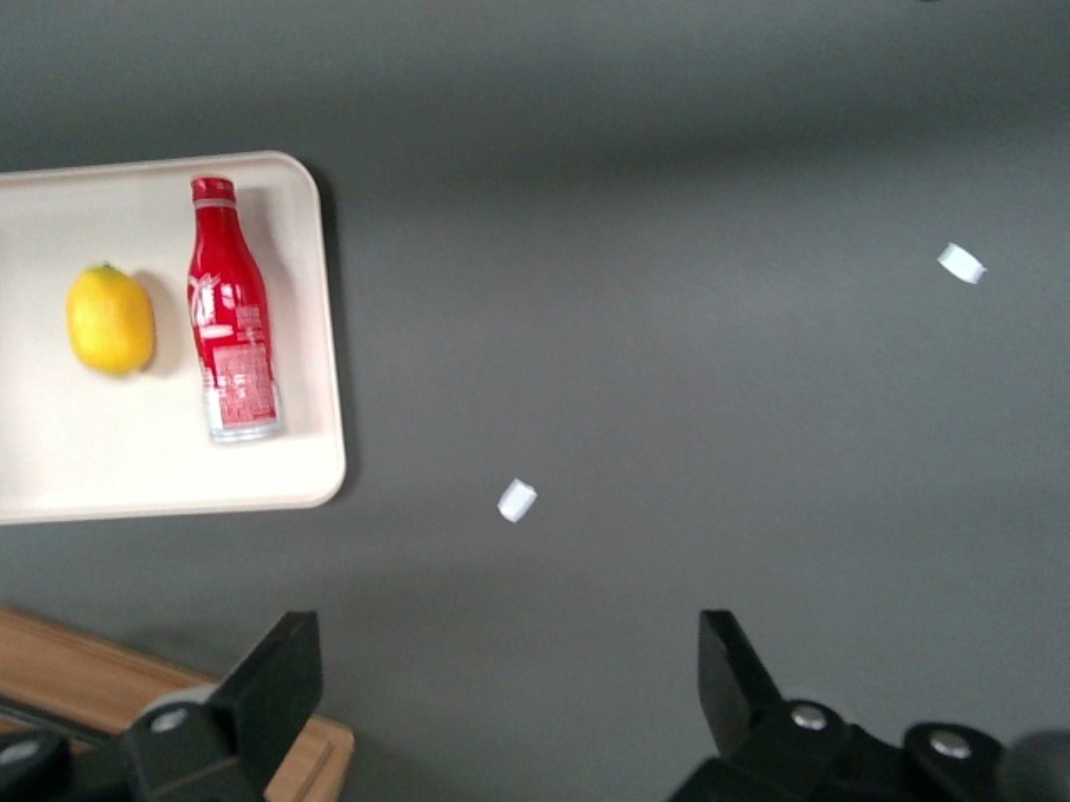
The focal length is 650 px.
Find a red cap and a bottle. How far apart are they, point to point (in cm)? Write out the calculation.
Red cap: pixel (209, 187), depth ≈ 45.4 cm
Bottle: pixel (224, 288), depth ≈ 45.5 cm
Difference across the image ≈ 7.2 cm
Depth difference = 45.5 - 45.4 = 0.1 cm
Straight-line distance = √(difference across the image² + depth difference²) = √(7.2² + 0.1²) = 7.2 cm
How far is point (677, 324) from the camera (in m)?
0.491
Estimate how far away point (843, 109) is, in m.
0.474
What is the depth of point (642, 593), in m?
0.510
